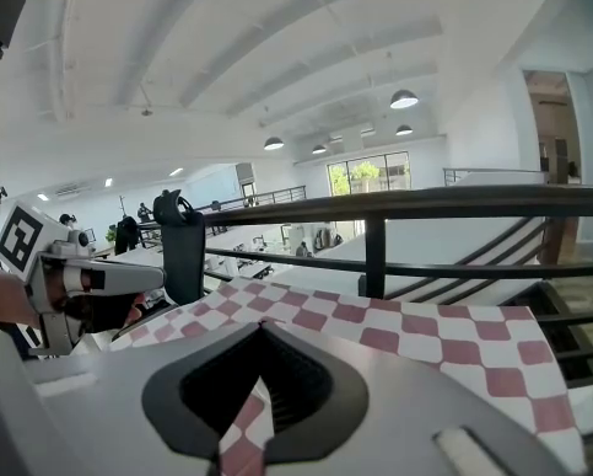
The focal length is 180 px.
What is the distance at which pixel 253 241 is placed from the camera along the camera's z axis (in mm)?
5924

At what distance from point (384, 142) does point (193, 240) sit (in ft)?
21.586

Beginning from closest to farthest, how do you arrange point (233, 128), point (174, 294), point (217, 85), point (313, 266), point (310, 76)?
point (313, 266)
point (174, 294)
point (217, 85)
point (310, 76)
point (233, 128)

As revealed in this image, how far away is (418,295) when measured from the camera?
67.22 inches

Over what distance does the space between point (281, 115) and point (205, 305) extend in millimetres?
5835

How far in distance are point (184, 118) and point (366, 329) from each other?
17.960 ft

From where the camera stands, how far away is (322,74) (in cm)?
349.0

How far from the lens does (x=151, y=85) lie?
2314 millimetres

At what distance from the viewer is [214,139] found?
441.5cm

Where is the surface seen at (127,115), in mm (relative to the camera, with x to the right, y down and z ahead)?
(-3685, -2827, 2617)

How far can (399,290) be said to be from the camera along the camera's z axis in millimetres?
1835

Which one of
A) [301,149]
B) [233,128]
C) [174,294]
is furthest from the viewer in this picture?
[301,149]

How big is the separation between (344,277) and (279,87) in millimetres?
4403

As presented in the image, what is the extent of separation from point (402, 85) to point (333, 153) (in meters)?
3.036

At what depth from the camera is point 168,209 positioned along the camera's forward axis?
2.543ft

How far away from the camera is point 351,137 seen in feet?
18.880

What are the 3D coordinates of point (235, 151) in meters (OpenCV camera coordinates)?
(-1.743, -2.552, 4.944)

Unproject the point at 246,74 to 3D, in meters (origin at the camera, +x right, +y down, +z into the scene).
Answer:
(-0.925, -3.492, 3.069)

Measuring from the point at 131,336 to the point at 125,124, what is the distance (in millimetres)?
4953

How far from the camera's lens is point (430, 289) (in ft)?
5.490

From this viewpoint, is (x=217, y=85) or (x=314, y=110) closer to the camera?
(x=217, y=85)

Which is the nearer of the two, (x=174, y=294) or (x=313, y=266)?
(x=313, y=266)

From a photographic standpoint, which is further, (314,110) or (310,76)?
(314,110)
